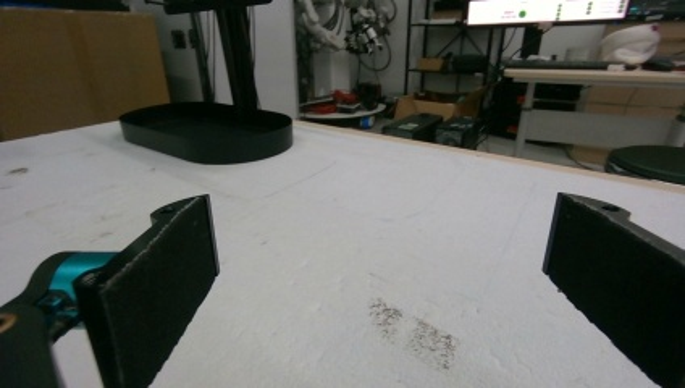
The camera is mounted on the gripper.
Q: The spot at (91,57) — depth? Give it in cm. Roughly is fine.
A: 165 centimetres
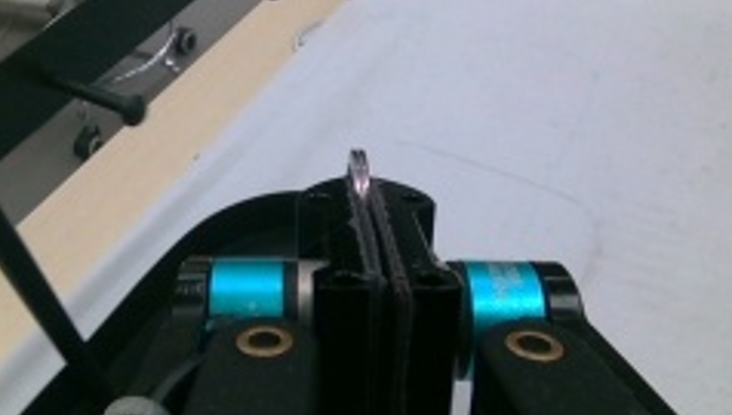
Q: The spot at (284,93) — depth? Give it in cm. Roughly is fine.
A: 47 centimetres
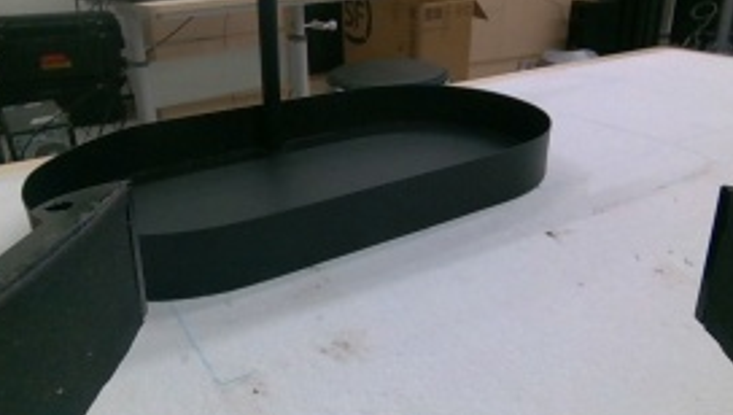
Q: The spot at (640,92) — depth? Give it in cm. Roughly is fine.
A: 52 centimetres
